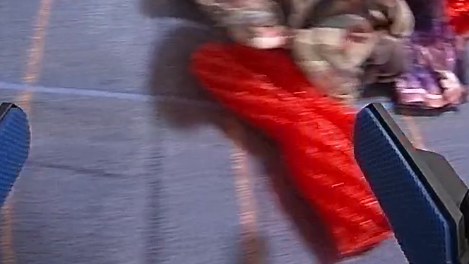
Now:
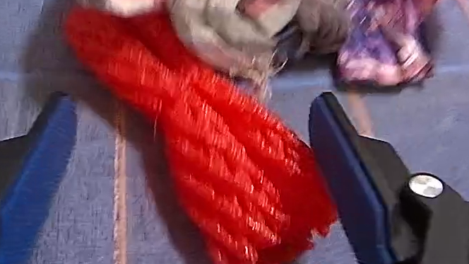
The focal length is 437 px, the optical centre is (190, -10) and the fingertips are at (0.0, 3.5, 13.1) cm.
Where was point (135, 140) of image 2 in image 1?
[255, 149]
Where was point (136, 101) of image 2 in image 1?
[261, 117]
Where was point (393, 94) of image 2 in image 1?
[437, 115]
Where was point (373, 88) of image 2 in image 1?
[422, 110]
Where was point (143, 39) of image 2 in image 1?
[261, 69]
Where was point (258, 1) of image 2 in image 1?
[348, 41]
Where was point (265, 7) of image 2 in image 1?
[352, 45]
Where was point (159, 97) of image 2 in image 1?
[286, 113]
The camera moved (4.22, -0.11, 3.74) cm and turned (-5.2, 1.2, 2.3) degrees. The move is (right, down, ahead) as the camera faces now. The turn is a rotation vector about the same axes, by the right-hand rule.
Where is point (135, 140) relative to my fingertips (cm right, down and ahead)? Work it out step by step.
Match in image 1: (255, 149)
Lens distortion: large, but it mostly cancels out here
Without the rotation = (255, 149) rotated by (5.2, -1.2, -2.3) degrees = (249, 103)
Parallax in x = 249 − 135 = 114 px
Pixels from centre = 249 − 190 = 59 px
Depth = (focal length × move right − pixels from centre × move ahead) ÷ parallax = (437 × 4.22 − 59 × 3.74) ÷ 114 = (1844.14 − 220.66) ÷ 114 = 1623.48 ÷ 114 = 14.2 cm
Right of the camera ≈ -1.9 cm
Down from the camera ≈ 5.1 cm
From the fingertips = (right, down, depth) − fingertips = (-1.9, 5.1, 14.2) − (0.0, 3.5, 13.1) = (-1.9, 1.6, 1.1) cm
Is that point where the fingertips would close? no
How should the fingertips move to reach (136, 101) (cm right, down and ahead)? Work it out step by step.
Match in image 1: (261, 117)
Lens distortion: small
Without the rotation = (261, 117) rotated by (5.2, -1.2, -2.3) degrees = (254, 72)
Parallax in x = 254 − 136 = 118 px
Pixels from centre = 254 − 190 = 64 px
Depth = (focal length × move right − pixels from centre × move ahead) ÷ parallax = (437 × 4.22 − 64 × 3.74) ÷ 118 = (1844.14 − 239.36) ÷ 118 = 1604.78 ÷ 118 = 13.6 cm
Right of the camera = (x − centre x) × depth ÷ focal length = (136 − 190) × 13.6 ÷ 437 = -1.7 cm
Down from the camera = (y − centre y) × depth ÷ focal length = (101 − (-10)) × 13.6 ÷ 437 = 3.5 cm
From the fingertips = (right, down, depth) − fingertips = (-1.7, 3.5, 13.6) − (0.0, 3.5, 13.1) = (-1.7, 0.0, 0.5) cm
Is that point where the fingertips would close? maybe
